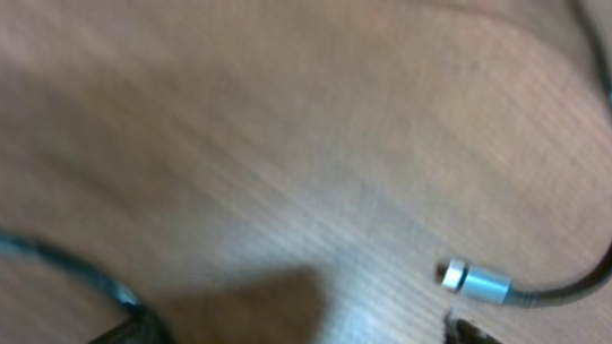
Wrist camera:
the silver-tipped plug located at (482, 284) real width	13 mm
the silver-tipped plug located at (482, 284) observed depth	156 mm
